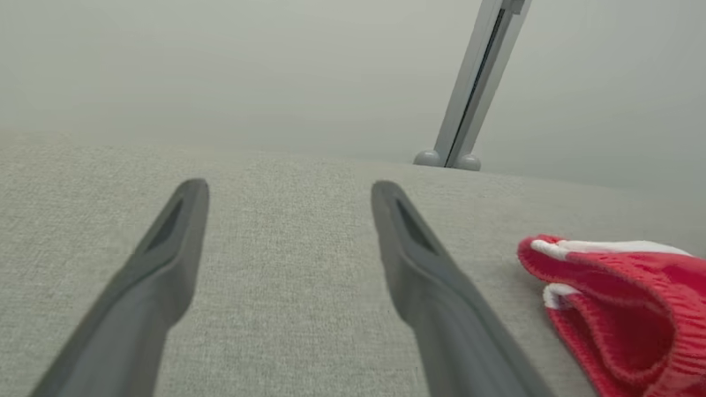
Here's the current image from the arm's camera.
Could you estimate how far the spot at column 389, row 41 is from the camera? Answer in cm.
62.7 cm

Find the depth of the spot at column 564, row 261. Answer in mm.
258 mm

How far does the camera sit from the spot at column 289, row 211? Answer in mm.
313 mm

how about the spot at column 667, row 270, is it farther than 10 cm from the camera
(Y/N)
Y

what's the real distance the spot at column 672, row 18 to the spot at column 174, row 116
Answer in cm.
76.2 cm

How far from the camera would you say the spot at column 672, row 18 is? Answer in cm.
65.1 cm

